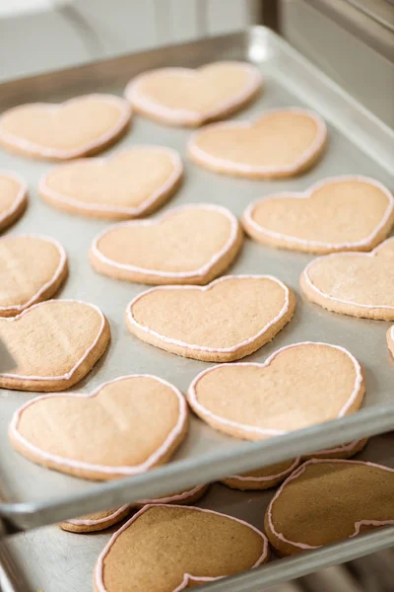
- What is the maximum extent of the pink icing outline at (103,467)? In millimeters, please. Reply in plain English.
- The overall length of the pink icing outline at (103,467) works out to 85 mm.
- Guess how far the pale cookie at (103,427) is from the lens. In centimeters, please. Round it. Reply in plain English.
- The distance between the lens and the pale cookie at (103,427) is 64 cm.
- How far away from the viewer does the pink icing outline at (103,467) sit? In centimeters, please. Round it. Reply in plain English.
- The distance from the camera to the pink icing outline at (103,467) is 62 cm.
